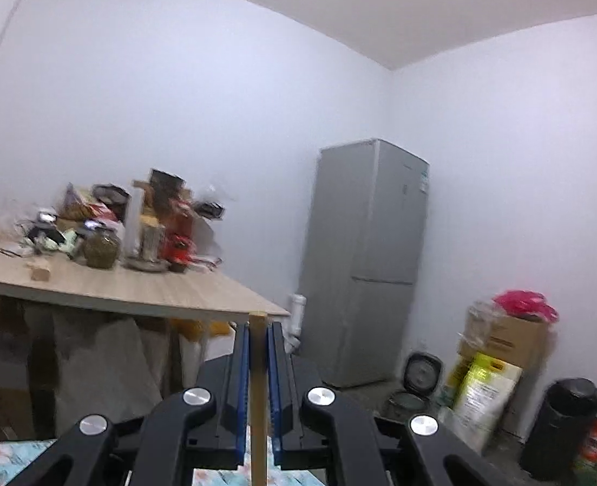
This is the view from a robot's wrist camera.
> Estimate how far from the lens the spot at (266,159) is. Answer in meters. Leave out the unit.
2.366
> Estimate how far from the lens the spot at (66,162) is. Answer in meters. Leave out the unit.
1.656
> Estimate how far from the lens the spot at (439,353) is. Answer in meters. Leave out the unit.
2.131
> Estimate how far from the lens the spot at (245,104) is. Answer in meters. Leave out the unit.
2.250
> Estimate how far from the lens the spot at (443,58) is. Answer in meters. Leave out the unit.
2.402
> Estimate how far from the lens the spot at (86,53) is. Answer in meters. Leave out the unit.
1.630
